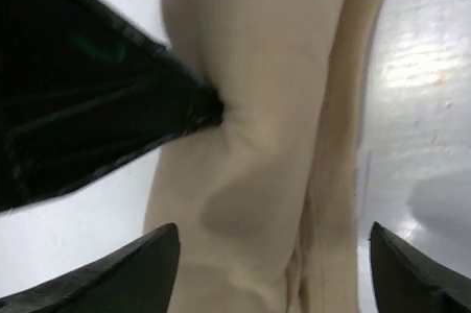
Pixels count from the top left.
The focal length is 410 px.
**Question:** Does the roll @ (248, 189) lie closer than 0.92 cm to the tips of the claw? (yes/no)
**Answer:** No.

